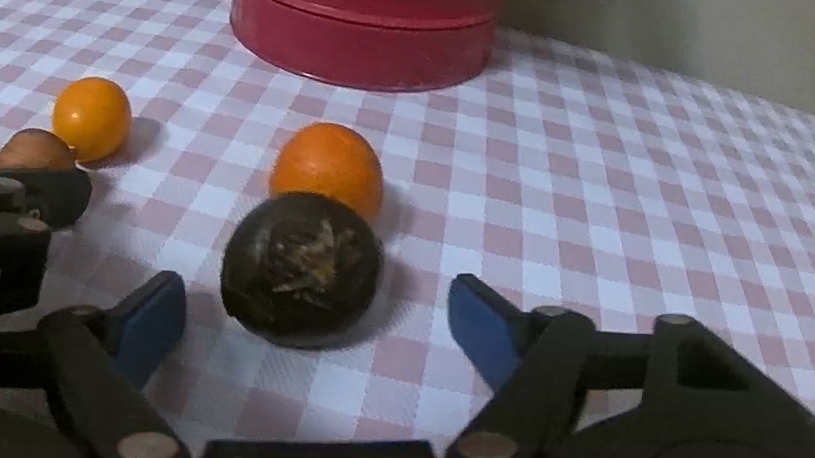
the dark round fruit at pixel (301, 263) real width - 4.1 cm
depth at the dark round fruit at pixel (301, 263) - 14.0 cm
